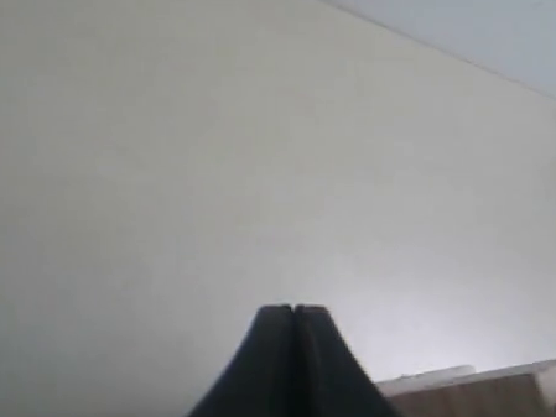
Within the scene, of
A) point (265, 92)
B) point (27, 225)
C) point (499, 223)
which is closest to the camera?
point (27, 225)

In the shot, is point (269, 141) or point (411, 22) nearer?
point (269, 141)

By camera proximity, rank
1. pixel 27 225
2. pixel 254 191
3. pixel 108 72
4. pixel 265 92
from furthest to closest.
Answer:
pixel 265 92
pixel 254 191
pixel 108 72
pixel 27 225

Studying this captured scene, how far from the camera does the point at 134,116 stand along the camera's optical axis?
0.308 metres

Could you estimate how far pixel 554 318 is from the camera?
0.585m

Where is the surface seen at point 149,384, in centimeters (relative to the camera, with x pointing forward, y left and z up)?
(26.1, 5.4, -7.4)

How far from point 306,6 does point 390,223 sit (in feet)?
0.595

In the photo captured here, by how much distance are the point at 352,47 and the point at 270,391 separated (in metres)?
0.447

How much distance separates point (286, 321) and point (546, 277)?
0.570 meters

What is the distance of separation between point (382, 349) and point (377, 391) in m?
0.305

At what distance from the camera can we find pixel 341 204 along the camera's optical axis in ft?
1.331

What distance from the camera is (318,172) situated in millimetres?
402

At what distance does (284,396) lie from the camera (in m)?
0.086

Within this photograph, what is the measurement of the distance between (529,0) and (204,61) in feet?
1.224

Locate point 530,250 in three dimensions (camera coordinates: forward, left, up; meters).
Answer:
(0.606, -0.251, -0.042)

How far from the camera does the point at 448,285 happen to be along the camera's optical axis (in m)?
0.468

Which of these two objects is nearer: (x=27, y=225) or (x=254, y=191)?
(x=27, y=225)

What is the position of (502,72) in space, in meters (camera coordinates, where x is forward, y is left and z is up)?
(0.729, -0.271, 0.165)

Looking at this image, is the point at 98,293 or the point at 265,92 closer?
the point at 98,293

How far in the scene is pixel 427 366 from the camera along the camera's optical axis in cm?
41.0

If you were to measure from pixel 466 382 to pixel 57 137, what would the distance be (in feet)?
0.646

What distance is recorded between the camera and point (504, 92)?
0.729 meters

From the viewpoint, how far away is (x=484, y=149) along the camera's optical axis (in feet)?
2.032
